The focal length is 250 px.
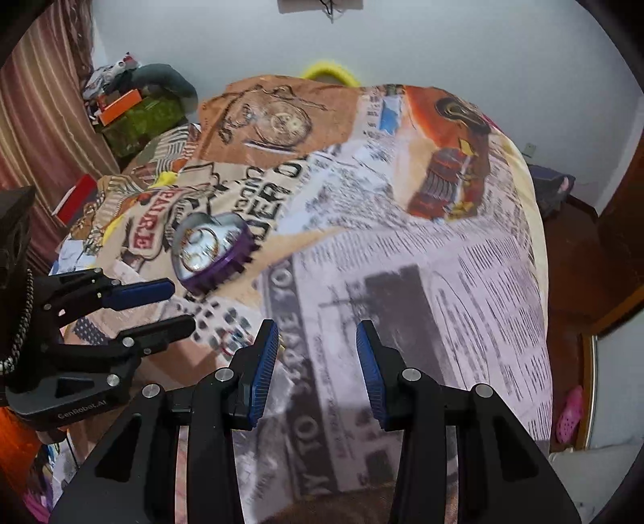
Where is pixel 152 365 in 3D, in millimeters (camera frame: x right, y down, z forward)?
(-139, 85, 169)

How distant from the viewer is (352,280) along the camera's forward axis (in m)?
0.21

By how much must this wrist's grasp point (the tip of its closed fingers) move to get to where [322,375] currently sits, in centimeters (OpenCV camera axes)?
(0.5, 4.3, 3.9)

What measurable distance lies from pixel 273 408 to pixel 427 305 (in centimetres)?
15.1

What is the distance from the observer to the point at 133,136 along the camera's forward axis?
1077mm

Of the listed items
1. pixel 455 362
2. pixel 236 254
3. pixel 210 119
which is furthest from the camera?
pixel 210 119

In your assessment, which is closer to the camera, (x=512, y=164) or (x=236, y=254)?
(x=236, y=254)

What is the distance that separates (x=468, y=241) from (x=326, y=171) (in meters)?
0.22

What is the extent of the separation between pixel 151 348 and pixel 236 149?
469 mm

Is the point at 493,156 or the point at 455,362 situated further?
the point at 493,156

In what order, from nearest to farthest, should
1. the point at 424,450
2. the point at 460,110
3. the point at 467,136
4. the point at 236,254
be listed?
the point at 424,450 < the point at 236,254 < the point at 467,136 < the point at 460,110

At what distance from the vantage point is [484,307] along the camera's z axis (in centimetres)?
19.0

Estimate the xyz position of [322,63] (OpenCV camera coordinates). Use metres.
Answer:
(0.044, -1.048, 0.965)

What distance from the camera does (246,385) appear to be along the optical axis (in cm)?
7.2

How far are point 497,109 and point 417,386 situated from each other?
1.49m

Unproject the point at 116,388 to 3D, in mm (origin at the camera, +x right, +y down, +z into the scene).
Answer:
(-93, 57, 79)

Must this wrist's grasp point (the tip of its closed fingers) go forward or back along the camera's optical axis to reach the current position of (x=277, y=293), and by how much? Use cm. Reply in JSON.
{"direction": "forward", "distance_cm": 7.6}

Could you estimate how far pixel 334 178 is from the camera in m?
0.33

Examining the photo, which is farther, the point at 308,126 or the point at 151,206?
the point at 308,126

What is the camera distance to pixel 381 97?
1.801ft

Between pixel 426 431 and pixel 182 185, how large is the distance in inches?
22.59

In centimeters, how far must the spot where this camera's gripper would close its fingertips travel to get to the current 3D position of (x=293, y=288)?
8.1

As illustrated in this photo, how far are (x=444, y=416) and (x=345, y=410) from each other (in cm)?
10.6

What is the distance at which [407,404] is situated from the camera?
0.07m

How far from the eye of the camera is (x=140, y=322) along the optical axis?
23.9 cm

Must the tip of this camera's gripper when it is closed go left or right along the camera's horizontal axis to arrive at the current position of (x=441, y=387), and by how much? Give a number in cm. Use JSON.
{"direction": "right", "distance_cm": 4.2}

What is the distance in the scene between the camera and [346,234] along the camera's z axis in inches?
9.28
